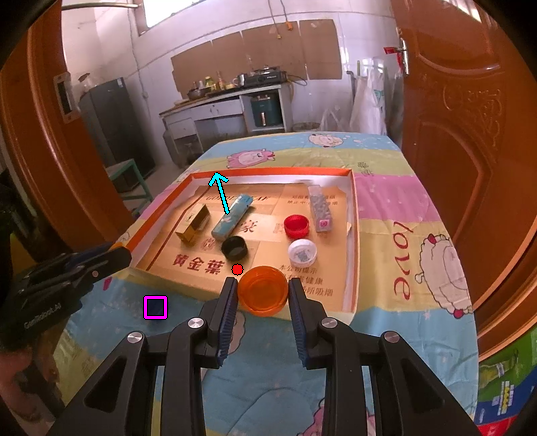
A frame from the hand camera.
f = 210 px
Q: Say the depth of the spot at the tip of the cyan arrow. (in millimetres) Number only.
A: 369
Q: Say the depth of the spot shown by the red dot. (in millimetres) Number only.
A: 231
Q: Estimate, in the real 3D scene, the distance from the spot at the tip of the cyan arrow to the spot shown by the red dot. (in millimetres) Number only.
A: 211
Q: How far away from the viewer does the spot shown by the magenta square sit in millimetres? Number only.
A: 202
